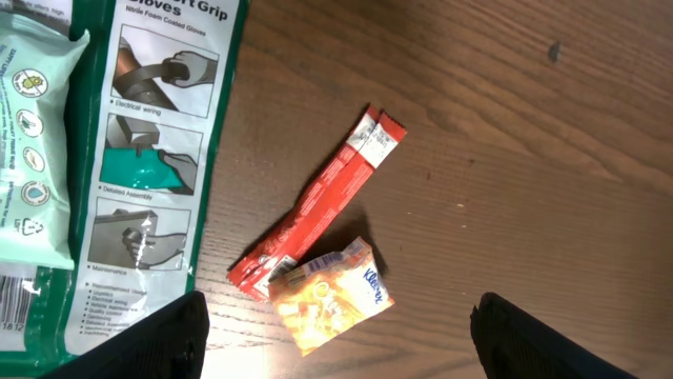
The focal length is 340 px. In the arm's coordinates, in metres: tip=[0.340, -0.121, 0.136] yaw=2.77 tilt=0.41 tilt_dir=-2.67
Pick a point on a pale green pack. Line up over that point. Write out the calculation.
Pale green pack: at (40, 54)
Spot straight below the gripper: (278, 208)
Error right in the image ≈ -0.111 m
Error up in the image ≈ 0.084 m
Image right, in the arm's axes = (cos(yaw), sin(yaw)) = (cos(2.77), sin(2.77)) = (-0.932, 0.363)
Image up, in the arm's axes = (-sin(yaw), cos(yaw)) = (-0.363, -0.932)
Move = error right × image right + error up × image up = -0.111 × (-0.932, 0.363) + 0.084 × (-0.363, -0.932) = (0.073, -0.119) m
Goal = tip + move = (0.340, -0.121) + (0.073, -0.119) = (0.413, -0.240) m
Distance to move = √(0.073² + (-0.119)²) = 0.140 m
Lined up already (within 0.02 m)? 0.140 ≥ 0.02, so no
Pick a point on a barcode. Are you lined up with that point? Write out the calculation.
Barcode: at (15, 296)
Spot straight below the gripper: (278, 208)
Error right in the image ≈ -0.147 m
Error up in the image ≈ -0.041 m
Image right, in the arm's axes = (cos(yaw), sin(yaw)) = (cos(2.77), sin(2.77)) = (-0.932, 0.363)
Image up, in the arm's axes = (-sin(yaw), cos(yaw)) = (-0.363, -0.932)
Move = error right × image right + error up × image up = -0.147 × (-0.932, 0.363) + (-0.041) × (-0.363, -0.932) = (0.152, -0.015) m
Goal = tip + move = (0.340, -0.121) + (0.152, -0.015) = (0.492, -0.136) m
Distance to move = √(0.152² + (-0.015)²) = 0.153 m
Lined up (within 0.02 m)? 0.153 ≥ 0.02, so no
